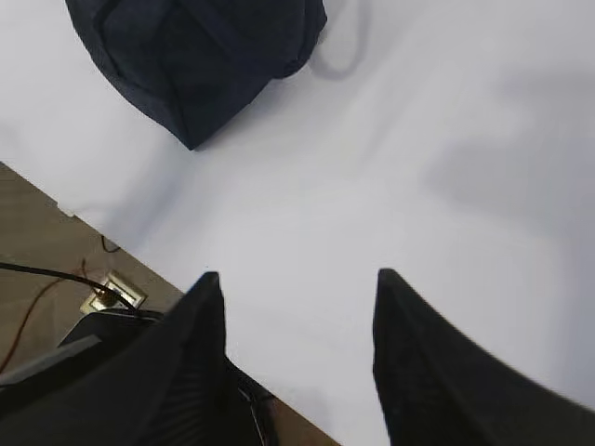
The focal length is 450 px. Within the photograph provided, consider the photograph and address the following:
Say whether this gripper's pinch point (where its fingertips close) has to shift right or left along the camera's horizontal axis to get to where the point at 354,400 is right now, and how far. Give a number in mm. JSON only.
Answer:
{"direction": "right", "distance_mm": 52}

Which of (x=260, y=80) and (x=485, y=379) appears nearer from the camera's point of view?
(x=485, y=379)

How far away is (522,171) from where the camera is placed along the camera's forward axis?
48.6 cm

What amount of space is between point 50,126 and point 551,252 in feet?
1.82

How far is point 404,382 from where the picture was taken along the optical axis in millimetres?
89

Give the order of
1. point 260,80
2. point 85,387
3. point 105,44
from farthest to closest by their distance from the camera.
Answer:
1. point 260,80
2. point 105,44
3. point 85,387

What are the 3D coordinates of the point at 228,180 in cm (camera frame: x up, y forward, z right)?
(2.8, 49.6, -7.8)

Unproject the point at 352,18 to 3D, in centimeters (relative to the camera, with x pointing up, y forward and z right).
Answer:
(23.0, 56.0, 6.5)

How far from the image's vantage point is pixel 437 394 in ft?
0.23

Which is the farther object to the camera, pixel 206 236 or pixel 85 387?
pixel 206 236

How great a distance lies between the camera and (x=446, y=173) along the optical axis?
48.9 centimetres

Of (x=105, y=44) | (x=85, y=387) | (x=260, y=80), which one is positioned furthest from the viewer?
(x=260, y=80)

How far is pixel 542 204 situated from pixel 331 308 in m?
0.24

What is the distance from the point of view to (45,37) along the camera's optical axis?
0.56m

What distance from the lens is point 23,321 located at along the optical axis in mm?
1201

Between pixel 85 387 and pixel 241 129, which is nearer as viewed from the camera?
pixel 85 387

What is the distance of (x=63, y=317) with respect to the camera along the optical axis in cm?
120.1

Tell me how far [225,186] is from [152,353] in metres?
0.42

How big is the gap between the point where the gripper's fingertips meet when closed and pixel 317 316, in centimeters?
33.6

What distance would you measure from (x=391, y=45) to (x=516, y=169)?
202mm

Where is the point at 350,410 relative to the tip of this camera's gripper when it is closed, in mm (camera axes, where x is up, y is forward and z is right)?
(-161, 297, 47)

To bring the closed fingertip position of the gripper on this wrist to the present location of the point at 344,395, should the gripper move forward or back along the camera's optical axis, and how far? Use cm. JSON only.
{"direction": "forward", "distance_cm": 30.1}

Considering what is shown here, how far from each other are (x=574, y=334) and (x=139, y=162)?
47.1 centimetres

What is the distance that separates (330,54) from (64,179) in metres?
0.33

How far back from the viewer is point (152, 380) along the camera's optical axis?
0.07m

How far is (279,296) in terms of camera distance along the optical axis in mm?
454

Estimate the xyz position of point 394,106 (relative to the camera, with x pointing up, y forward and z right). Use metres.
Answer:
(0.113, 0.518, 0.108)
